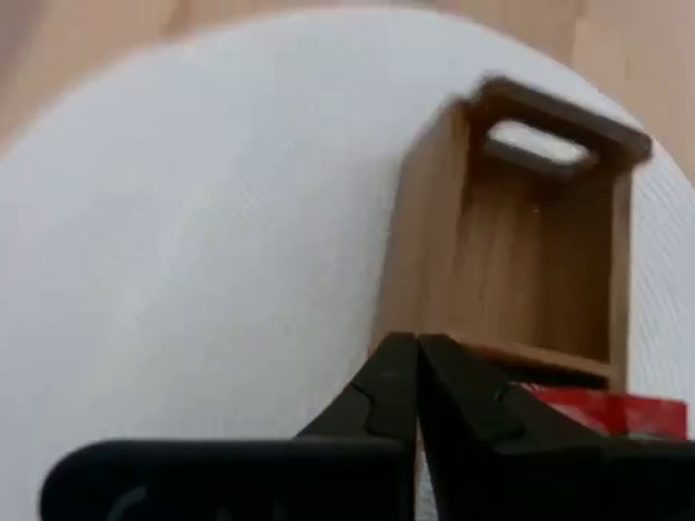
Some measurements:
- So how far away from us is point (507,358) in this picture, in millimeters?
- Approximately 141mm.
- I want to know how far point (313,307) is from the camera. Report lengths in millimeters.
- About 177mm from the camera.
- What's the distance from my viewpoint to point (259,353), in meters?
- 0.168m, roughly.
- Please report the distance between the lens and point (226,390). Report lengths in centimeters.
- Maybe 16.2cm.
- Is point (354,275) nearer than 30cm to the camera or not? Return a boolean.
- True
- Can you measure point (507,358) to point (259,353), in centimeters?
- Just about 8.4cm.
